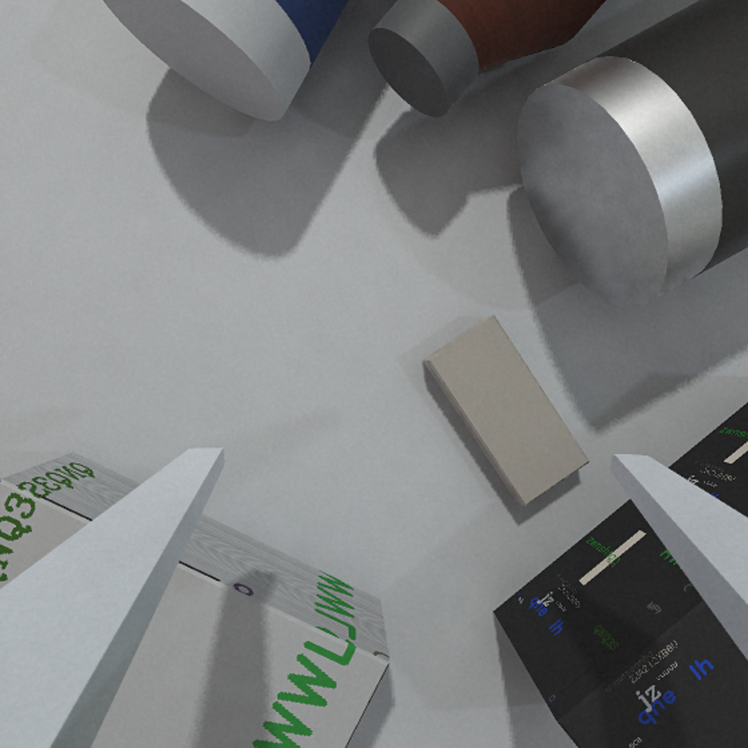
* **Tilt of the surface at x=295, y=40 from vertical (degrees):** 22
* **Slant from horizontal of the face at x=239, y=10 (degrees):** 33
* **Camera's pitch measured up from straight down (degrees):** 4
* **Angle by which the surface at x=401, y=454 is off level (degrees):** 0
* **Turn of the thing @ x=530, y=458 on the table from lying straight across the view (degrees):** 56
